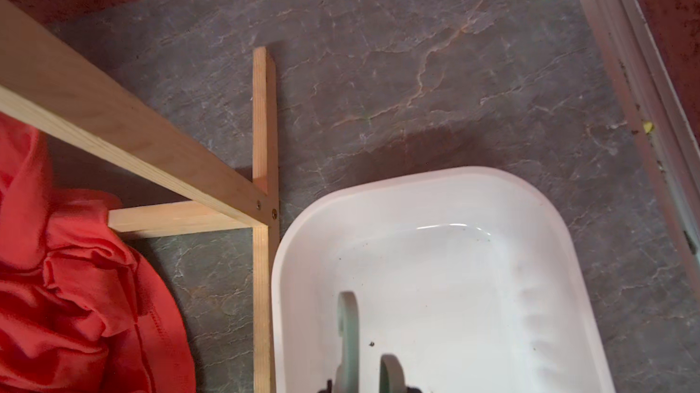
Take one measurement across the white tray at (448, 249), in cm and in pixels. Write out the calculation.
Actual size ~ 16.5 cm
Edges: (275, 355), (600, 340)
Size in pixels = sqrt((600 - 275)**2 + (355 - 340)**2) = 325 px
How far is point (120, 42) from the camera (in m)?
0.324
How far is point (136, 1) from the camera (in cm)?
33.2
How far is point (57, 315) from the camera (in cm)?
22.7
